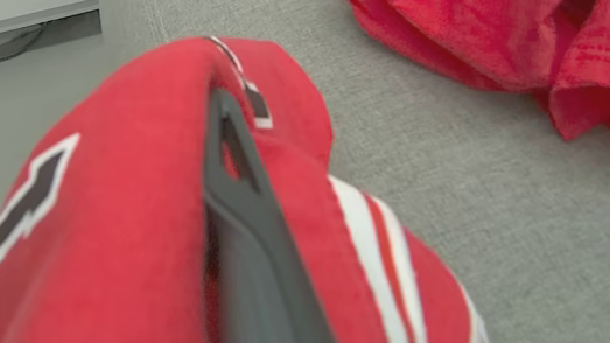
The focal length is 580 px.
**what is distance of point (469, 224) to the camera**
0.228 m

**camera to point (601, 163) distance pls**
0.244 m

**Is point (169, 273) farther from the camera than point (586, 312), or is it the other way around?**
Point (586, 312)

**When you look at this photo, can you tell me which of the two, point (147, 83) or point (451, 189), is positioned farther away from the camera that took it?**
Point (451, 189)

**Quick one: depth of point (261, 250)?**
0.068 m

**So how far is point (451, 189) from point (586, 312)?**
0.057 m

